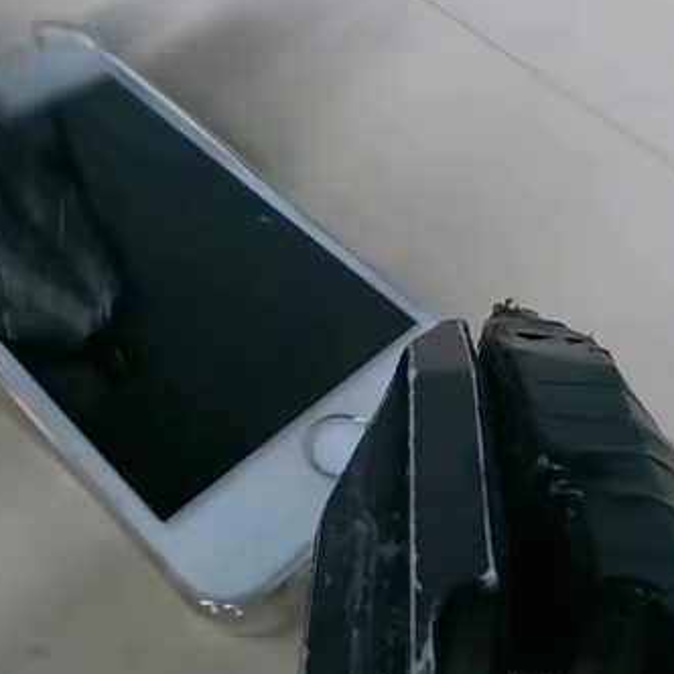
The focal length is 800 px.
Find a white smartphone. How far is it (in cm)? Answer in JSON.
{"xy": [212, 433], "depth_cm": 12.0}
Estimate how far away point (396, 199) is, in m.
0.154
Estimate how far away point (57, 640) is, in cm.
10.5
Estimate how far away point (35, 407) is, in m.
0.119
